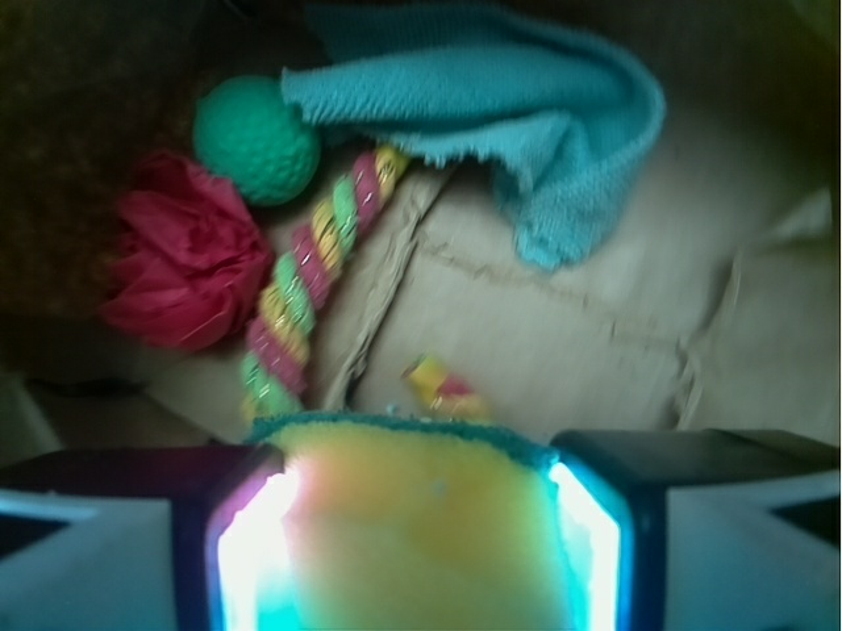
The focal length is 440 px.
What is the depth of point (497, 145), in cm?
11.9
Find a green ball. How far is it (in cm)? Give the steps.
Position in the image: (257, 138)
Edge pixels: (213, 88), (295, 196)
Span in the image = sqrt((295 - 213)**2 + (196 - 88)**2) = 136 px
True span ~ 3.9 cm
Depth = focal length * true span / span in the image = 440 * 3.9 / 136 = 12.6 cm
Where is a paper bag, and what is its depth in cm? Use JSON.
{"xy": [592, 329], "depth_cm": 14.6}
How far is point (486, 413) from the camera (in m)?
0.147
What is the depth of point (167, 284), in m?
0.123
